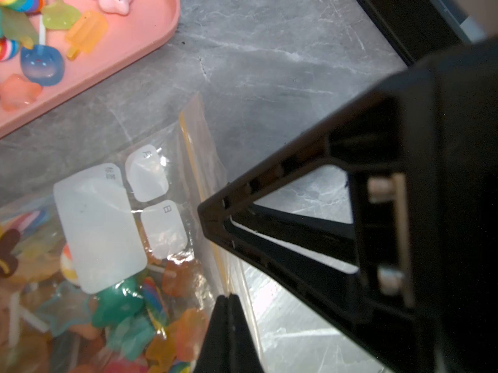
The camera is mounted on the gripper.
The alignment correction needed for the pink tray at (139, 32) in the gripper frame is 0.061 m to the left and 0.111 m up.
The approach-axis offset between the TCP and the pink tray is 0.113 m.
